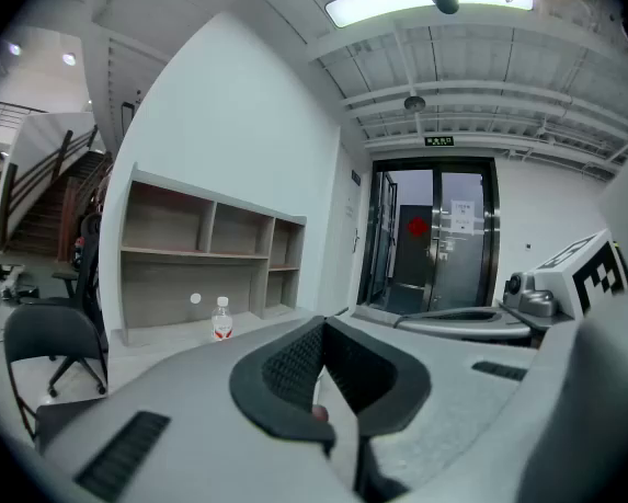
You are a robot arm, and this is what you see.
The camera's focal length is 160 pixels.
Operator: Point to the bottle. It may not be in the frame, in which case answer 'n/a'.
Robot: (221, 319)
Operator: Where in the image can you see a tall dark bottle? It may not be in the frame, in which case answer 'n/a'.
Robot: n/a
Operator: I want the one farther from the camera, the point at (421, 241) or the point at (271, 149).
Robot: The point at (421, 241) is the more distant one.
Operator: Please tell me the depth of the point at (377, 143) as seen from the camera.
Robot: The point at (377, 143) sits about 2.04 meters away.
